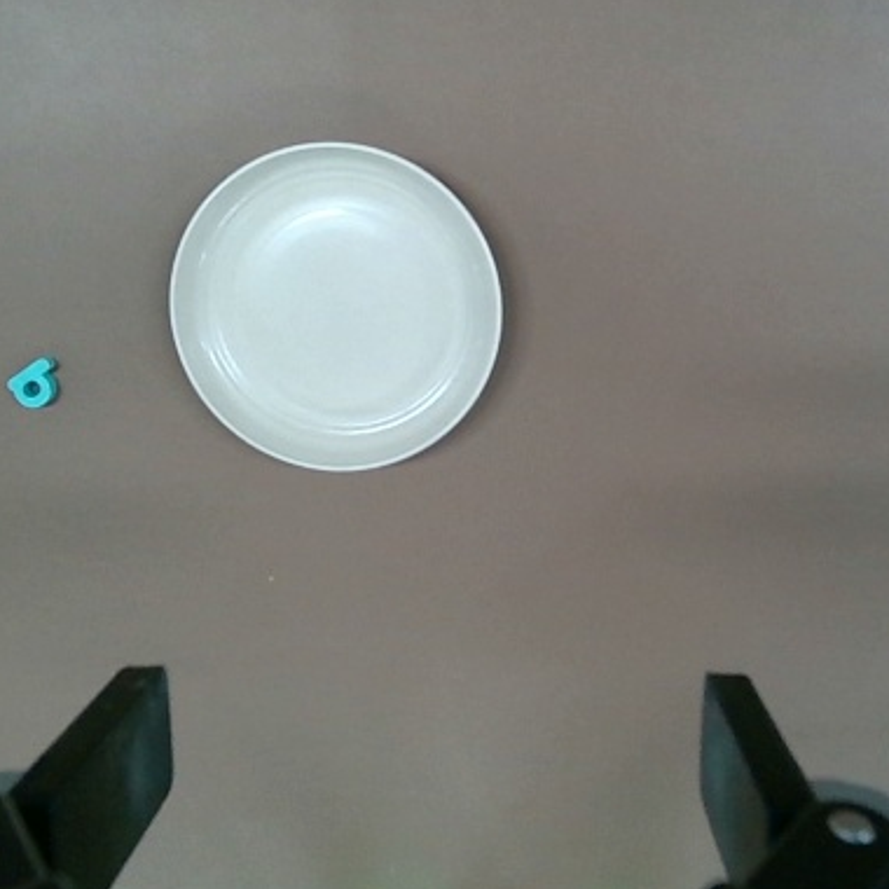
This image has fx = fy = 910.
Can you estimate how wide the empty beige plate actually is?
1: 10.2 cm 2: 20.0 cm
2

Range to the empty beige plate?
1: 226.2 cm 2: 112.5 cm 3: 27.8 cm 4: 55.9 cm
4

